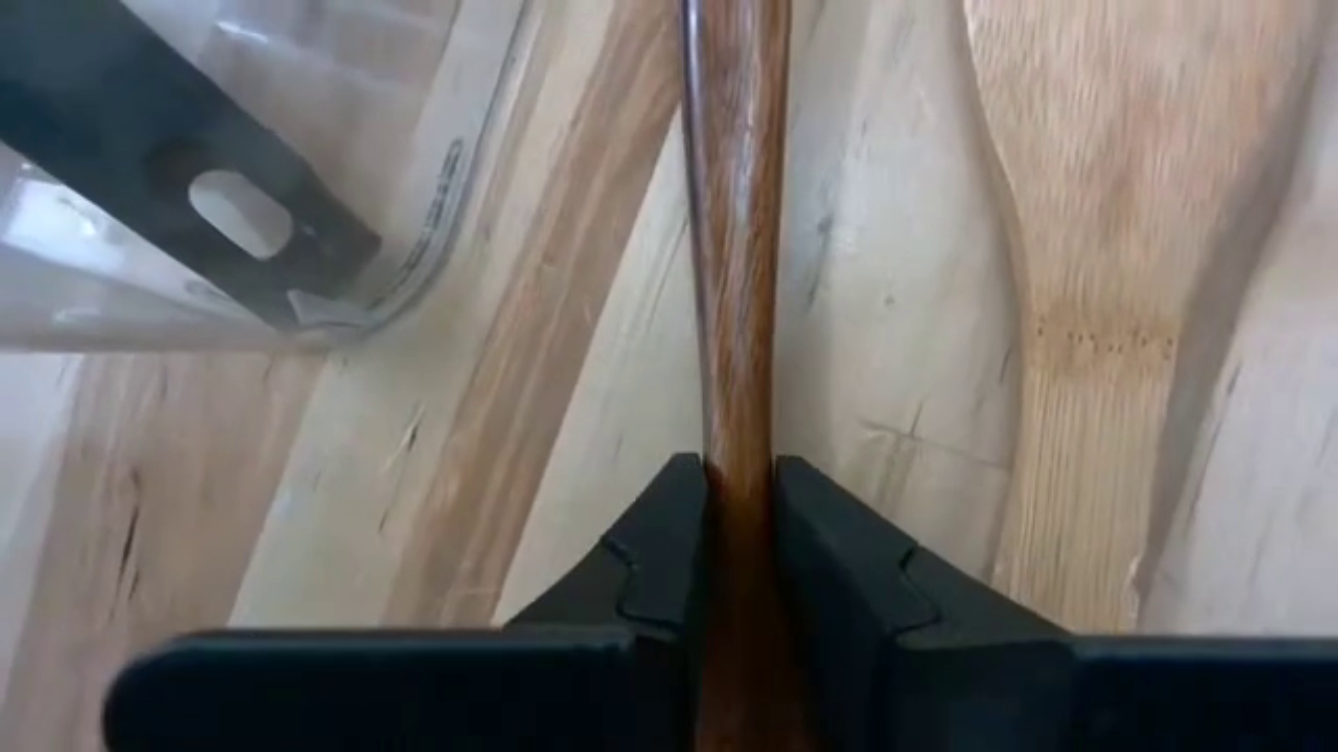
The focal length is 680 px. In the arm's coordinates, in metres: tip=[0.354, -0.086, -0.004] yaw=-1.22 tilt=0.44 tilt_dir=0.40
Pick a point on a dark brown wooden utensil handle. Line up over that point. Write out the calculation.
Dark brown wooden utensil handle: pixel (749, 103)
Going straight down, the gripper lands at: (736, 499)
Gap right in the image ≈ 0.001 m
Gap up in the image ≈ 0.058 m
Image right, in the arm's axes = (cos(yaw), sin(yaw)) = (cos(-1.22), sin(-1.22)) = (0.344, -0.939)
Image up, in the arm's axes = (-sin(yaw), cos(yaw)) = (0.939, 0.344)
Move = gap right × image right + gap up × image up = 0.001 × (0.344, -0.939) + 0.058 × (0.939, 0.344) = (0.055, 0.019) m
Target = tip + move = (0.354, -0.086) + (0.055, 0.019) = (0.409, -0.067) m
Distance to move = √(0.055² + 0.019²) = 0.058 m
Lined up already (within 0.02 m)? 0.058 ≥ 0.02, so no
